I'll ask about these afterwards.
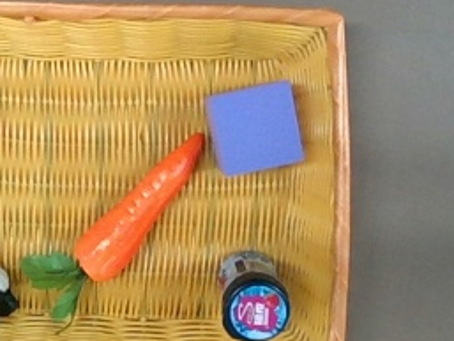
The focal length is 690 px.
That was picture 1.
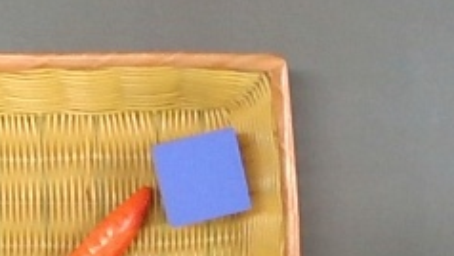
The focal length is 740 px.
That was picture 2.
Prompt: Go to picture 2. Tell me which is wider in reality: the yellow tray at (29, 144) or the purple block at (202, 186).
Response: yellow tray

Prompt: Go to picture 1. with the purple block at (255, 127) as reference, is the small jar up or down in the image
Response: down

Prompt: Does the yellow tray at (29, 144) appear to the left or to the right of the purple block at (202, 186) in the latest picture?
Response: left

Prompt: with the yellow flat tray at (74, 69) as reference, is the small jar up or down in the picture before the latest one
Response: down

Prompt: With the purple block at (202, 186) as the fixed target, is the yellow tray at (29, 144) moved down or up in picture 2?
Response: down

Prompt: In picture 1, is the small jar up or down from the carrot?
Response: down

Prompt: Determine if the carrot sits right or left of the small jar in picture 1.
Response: left

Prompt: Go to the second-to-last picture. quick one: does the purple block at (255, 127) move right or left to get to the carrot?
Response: left

